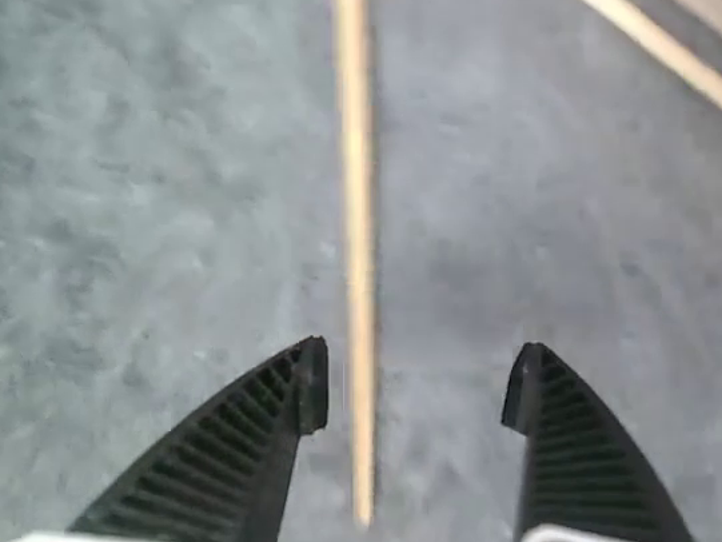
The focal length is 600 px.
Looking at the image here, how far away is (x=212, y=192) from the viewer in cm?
16.0

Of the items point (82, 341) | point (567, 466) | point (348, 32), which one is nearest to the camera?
point (567, 466)

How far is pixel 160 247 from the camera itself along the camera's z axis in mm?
164

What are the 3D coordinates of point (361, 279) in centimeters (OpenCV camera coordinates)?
(0.0, 0.2, 16.6)

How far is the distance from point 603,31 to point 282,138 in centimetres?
8.6

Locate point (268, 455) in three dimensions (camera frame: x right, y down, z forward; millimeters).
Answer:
(-15, 30, 97)

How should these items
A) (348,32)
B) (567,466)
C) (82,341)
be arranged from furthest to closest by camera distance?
(82,341)
(348,32)
(567,466)

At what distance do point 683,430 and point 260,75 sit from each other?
15.8 cm

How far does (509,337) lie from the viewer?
6.74 inches

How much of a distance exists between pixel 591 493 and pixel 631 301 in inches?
3.73

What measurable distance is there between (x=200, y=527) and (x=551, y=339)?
11.8 centimetres

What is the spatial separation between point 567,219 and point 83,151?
0.423 feet

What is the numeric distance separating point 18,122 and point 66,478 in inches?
4.03

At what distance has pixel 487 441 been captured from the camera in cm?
18.0

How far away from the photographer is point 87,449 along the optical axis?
0.587ft

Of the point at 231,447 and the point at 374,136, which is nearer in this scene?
the point at 231,447

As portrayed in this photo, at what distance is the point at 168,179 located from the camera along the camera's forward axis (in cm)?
15.9

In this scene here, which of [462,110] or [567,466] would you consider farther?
[462,110]

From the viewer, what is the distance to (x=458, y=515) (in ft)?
0.610

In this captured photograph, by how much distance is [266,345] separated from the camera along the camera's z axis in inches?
6.74

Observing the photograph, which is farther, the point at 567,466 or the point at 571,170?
the point at 571,170

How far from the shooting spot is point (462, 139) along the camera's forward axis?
157 millimetres

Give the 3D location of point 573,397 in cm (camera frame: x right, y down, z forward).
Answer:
(3.9, 2.3, 11.0)
